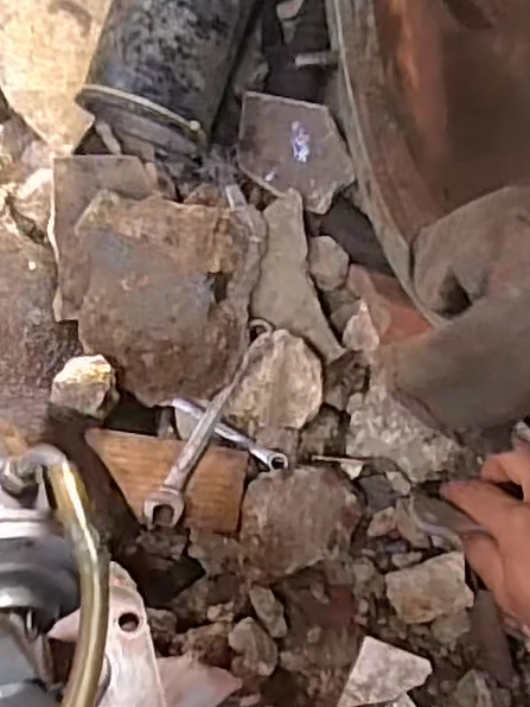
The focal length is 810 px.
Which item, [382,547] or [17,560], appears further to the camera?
[382,547]

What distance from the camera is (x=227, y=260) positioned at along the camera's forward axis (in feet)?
1.58

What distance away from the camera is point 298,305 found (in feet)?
1.64

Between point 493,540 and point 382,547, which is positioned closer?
point 493,540

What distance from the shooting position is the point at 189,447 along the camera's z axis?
0.49 meters

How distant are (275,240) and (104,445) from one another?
163 mm

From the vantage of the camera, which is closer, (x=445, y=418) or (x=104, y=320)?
(x=445, y=418)

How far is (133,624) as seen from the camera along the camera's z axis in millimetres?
325

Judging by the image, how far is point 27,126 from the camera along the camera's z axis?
520mm

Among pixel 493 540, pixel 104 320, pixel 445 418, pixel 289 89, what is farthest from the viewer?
pixel 289 89

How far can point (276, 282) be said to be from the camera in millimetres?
505

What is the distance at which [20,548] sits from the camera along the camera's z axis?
0.838 feet

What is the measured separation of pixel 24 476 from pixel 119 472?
0.22m

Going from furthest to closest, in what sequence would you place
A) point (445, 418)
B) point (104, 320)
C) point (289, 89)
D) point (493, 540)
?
1. point (289, 89)
2. point (104, 320)
3. point (493, 540)
4. point (445, 418)

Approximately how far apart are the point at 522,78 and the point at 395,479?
0.957 feet

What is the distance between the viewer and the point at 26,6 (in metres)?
0.52

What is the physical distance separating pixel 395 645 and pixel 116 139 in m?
0.37

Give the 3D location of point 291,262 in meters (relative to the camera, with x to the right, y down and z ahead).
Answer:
(0.016, -0.054, 0.500)

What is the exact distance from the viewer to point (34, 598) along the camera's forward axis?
0.869 feet

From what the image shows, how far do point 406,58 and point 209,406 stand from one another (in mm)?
226

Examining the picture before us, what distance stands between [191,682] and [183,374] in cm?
17.8

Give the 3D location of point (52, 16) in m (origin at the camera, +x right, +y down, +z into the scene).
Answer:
(-0.132, -0.208, 0.524)

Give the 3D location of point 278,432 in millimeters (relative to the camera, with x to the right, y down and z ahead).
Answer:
(8, 50, 504)
